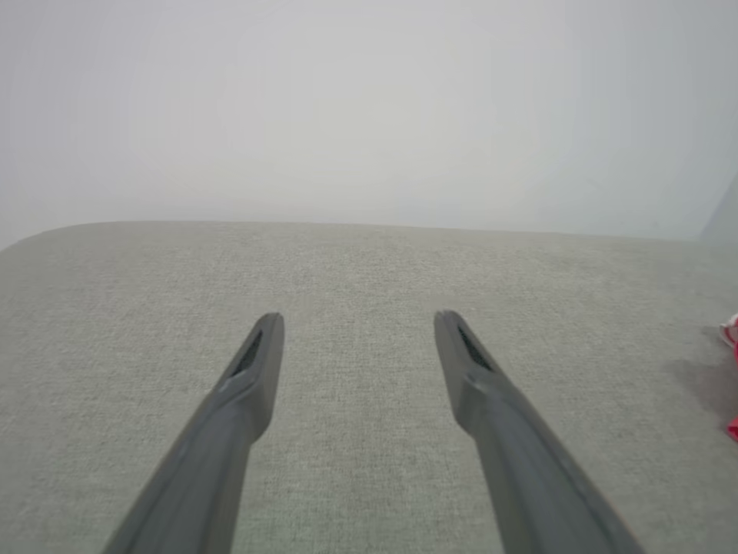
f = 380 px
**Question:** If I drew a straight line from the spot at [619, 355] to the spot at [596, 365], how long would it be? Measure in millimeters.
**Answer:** 26 mm

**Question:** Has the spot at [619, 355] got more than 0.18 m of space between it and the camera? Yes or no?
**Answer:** Yes

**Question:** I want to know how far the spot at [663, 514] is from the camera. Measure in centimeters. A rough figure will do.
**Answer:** 18 cm

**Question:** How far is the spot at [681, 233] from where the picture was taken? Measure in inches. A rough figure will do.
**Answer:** 28 in

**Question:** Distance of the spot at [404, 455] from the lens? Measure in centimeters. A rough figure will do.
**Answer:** 19 cm

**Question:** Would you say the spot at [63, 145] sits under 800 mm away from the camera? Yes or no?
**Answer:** Yes

